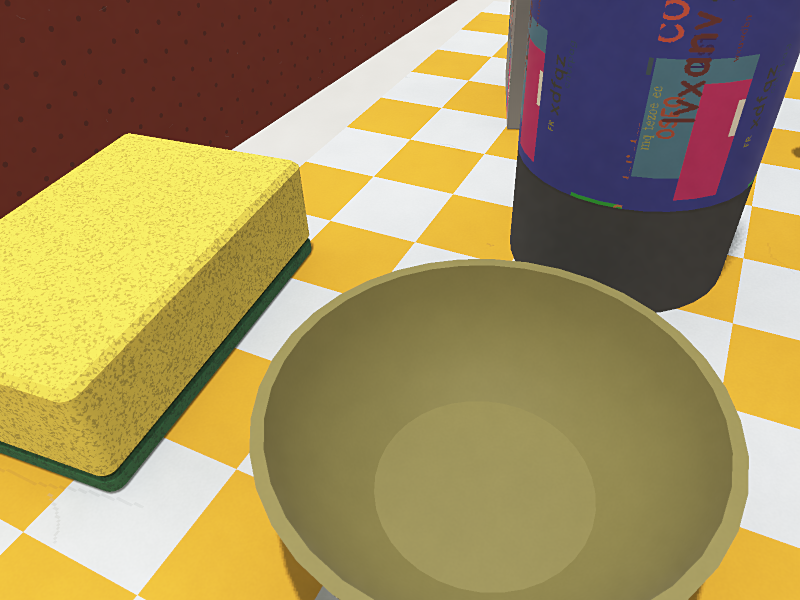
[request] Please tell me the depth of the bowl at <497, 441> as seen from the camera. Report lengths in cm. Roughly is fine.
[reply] 18
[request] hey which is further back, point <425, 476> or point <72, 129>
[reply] point <72, 129>
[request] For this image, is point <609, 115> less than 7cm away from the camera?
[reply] nope
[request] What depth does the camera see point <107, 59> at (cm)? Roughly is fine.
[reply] 59
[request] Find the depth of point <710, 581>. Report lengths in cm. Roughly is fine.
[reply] 15
